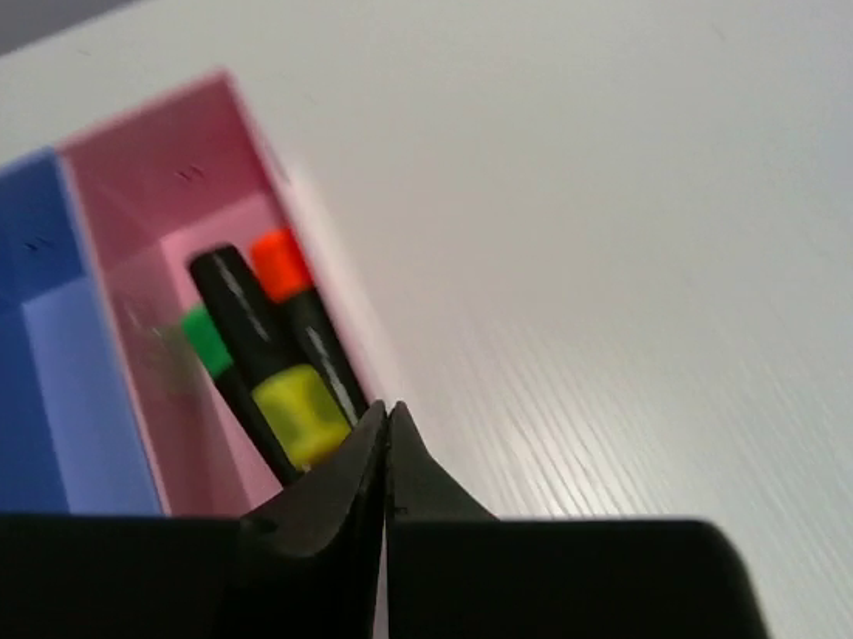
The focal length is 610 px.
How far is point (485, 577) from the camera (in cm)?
3.2
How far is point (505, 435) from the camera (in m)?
0.252
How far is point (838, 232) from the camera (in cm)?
26.1
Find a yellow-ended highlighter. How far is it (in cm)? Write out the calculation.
Location: (294, 401)
Endpoints: (237, 371), (290, 340)
Size in the image = √((290 - 237)² + (371 - 340)²) = 61 px
Physical size ≈ 2.5 cm
Distance = focal length × physical size / size in the image = 610 × 2.5 / 61 = 25.0 cm
